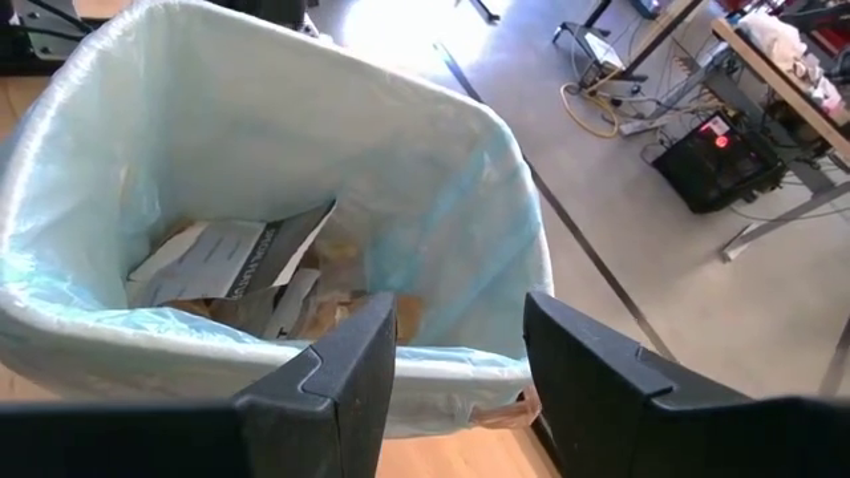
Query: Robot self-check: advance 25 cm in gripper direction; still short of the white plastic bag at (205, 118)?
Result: No
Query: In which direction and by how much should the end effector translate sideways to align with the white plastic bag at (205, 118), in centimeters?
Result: left: 14.6
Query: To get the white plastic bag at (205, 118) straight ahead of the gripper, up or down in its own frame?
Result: up
